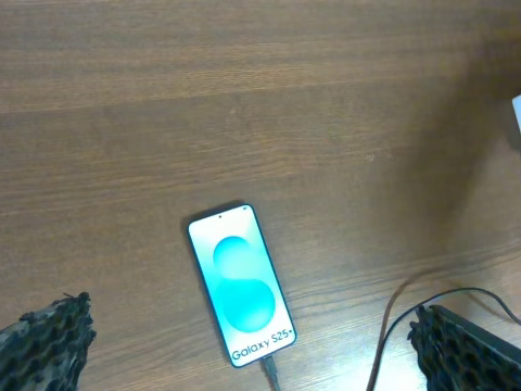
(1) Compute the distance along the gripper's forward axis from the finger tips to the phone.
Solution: 232 millimetres
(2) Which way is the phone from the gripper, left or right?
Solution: left
